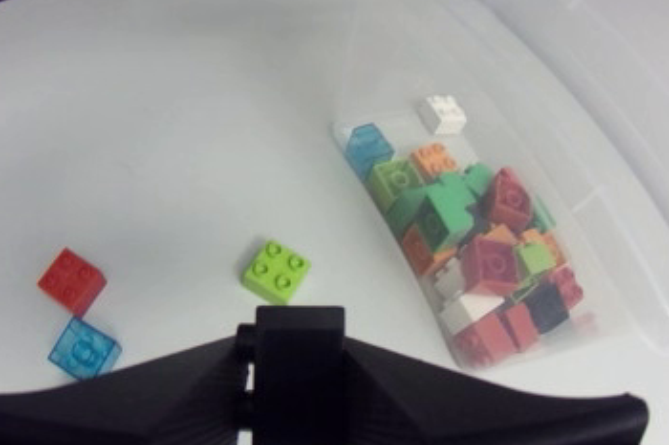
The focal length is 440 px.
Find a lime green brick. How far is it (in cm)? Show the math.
Pixel: (276, 272)
Edges: (260, 297), (288, 251)
Size in the image = √((288 - 260)² + (297 - 251)²) = 54 px
True size ≈ 3.3 cm
Depth = focal length · true size / size in the image = 440 · 3.3 / 54 = 26.9 cm
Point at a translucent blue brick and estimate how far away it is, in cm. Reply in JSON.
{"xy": [85, 354], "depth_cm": 22.0}
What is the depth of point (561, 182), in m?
0.142
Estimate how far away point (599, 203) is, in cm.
12.8
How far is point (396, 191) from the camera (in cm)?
29.3
